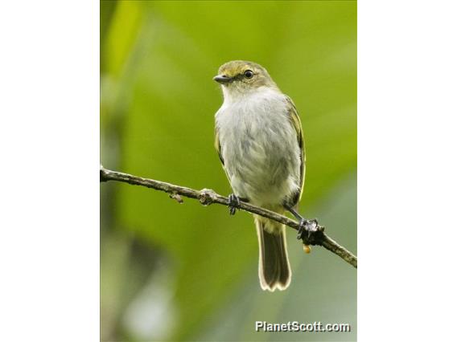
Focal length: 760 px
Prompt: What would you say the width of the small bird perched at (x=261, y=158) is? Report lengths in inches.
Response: 1.4 in

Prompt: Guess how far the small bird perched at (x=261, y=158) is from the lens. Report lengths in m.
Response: 0.337 m

